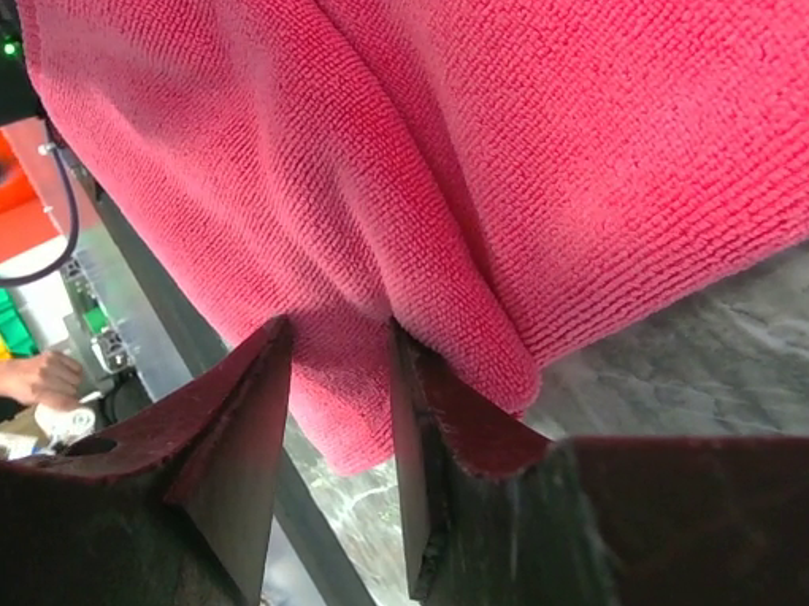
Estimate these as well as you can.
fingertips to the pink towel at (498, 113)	70 millimetres.
